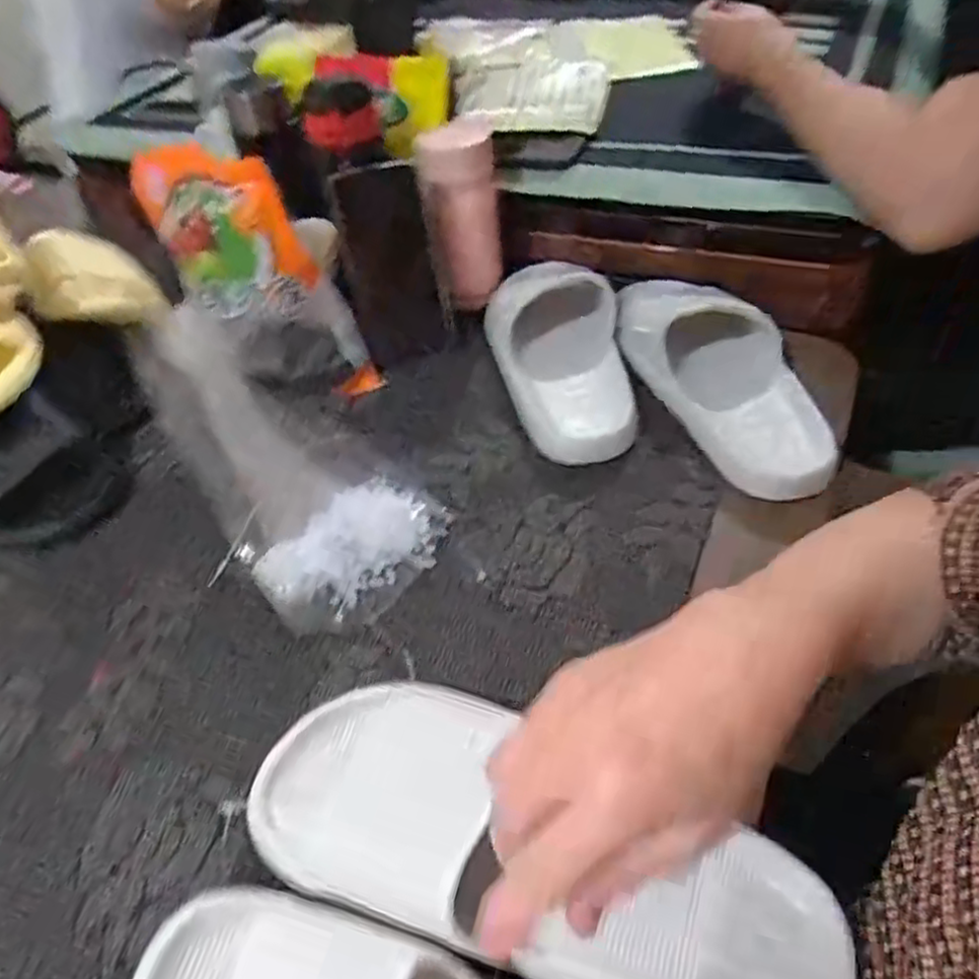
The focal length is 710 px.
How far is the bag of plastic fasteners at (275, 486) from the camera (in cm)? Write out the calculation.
Edge pixels: (126, 337), (415, 579)
Physical span parallel to the image plane ≈ 30.6 cm
Apparent span = √((415 - 126)² + (579 - 337)²) = 377 px
Depth = focal length · physical span / apparent span = 710 · 30.6 / 377 = 57.6 cm
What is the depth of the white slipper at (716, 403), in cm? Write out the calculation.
Edge pixels: (639, 281), (818, 494)
Physical span parallel to the image plane ≈ 21.8 cm
Apparent span = √((818 - 639)² + (494 - 281)²) = 278 px
Depth = focal length · physical span / apparent span = 710 · 21.8 / 278 = 55.7 cm
